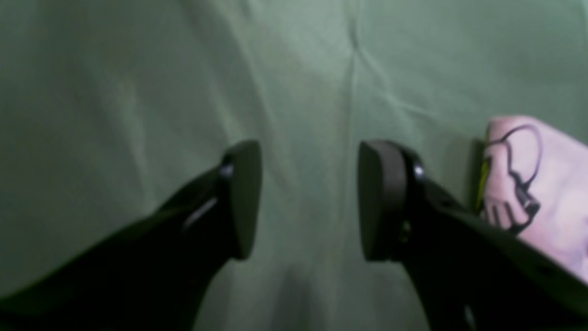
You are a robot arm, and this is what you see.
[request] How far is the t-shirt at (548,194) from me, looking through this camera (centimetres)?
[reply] 18.2 centimetres.
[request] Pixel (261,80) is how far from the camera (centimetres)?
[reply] I'd estimate 20.4 centimetres.
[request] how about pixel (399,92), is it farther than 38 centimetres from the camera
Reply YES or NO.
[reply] NO
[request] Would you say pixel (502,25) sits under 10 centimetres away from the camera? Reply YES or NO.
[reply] NO
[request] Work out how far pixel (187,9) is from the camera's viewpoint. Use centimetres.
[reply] Maybe 20.8 centimetres.
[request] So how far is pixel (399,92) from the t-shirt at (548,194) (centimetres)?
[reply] 12.6 centimetres
